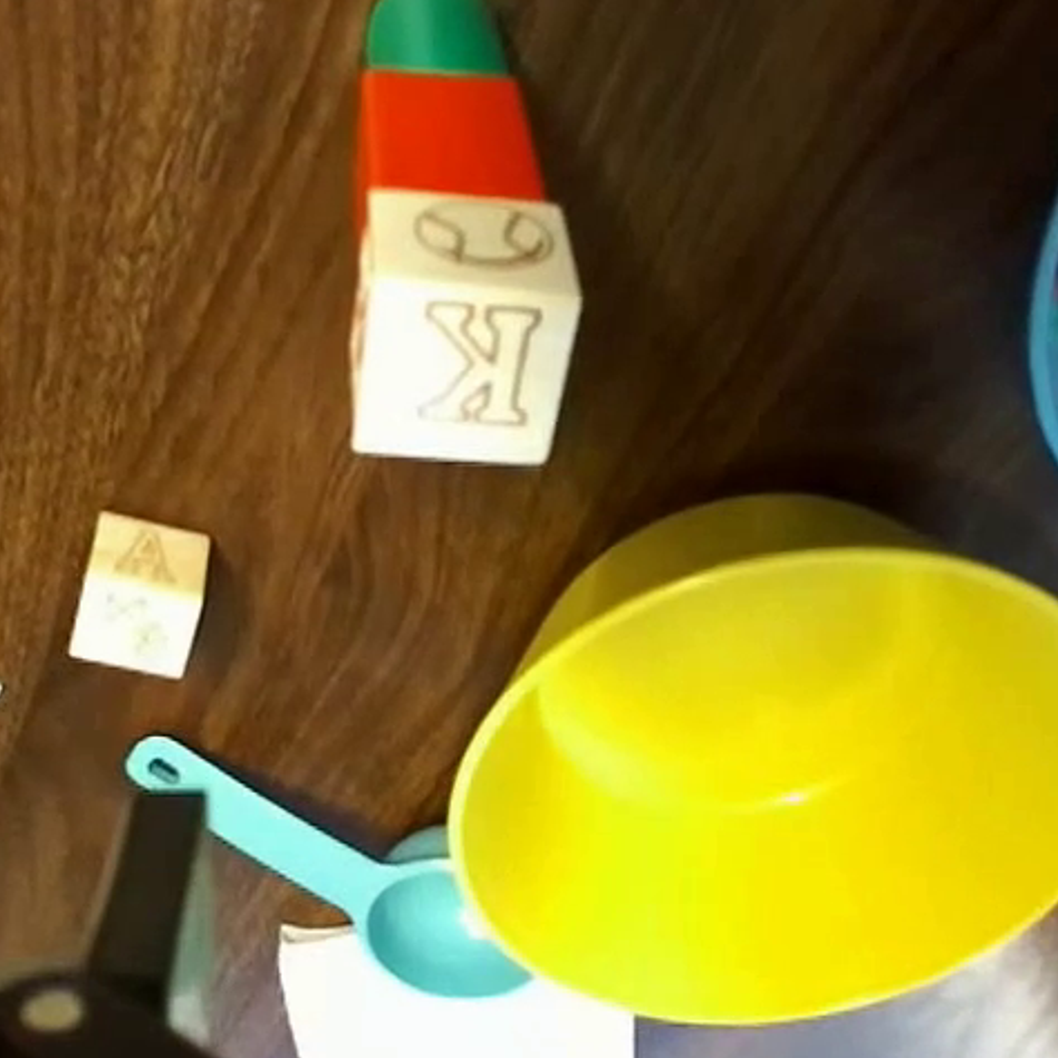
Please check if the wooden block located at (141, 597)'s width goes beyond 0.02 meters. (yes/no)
yes
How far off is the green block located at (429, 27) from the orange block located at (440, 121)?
0.062 meters
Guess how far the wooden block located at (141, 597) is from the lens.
0.440 meters
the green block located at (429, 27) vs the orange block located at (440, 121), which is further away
the green block
